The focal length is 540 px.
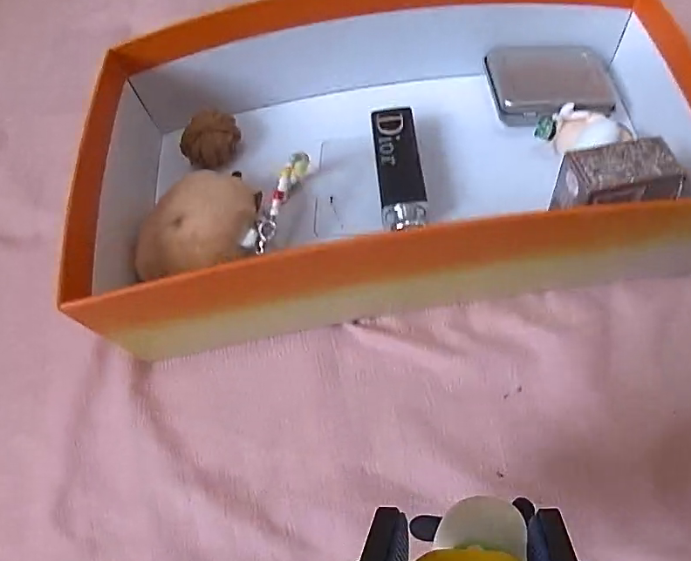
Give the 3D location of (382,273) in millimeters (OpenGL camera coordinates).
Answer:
(12, 2, -178)

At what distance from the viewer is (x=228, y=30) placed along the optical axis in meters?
0.217

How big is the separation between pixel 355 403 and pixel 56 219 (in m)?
0.197

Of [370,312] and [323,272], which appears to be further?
[370,312]

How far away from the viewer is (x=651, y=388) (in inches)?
7.37

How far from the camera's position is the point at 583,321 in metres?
0.203

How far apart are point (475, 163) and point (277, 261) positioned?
11.7cm

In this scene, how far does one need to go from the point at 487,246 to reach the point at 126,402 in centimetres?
16.1

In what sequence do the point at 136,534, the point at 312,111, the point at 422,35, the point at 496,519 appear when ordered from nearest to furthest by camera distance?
1. the point at 496,519
2. the point at 136,534
3. the point at 422,35
4. the point at 312,111

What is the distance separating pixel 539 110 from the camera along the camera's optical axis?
0.223m

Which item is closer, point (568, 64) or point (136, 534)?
point (136, 534)

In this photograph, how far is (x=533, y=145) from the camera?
0.771ft

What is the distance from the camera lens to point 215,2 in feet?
1.051

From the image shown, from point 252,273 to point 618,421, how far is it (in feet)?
0.483

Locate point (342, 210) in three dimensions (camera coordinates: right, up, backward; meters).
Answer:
(-0.002, 0.031, -0.237)

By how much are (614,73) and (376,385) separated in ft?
0.621

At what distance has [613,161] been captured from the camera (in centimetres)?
17.0

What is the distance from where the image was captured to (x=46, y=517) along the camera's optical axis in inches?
7.97

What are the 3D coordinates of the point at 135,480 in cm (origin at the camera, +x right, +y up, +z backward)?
(-9.2, -7.8, -20.3)

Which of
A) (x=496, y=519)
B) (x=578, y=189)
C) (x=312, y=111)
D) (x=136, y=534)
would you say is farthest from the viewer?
(x=312, y=111)

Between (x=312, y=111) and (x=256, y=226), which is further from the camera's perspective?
(x=312, y=111)

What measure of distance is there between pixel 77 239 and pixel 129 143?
0.239 ft

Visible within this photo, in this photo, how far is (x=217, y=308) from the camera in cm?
18.8
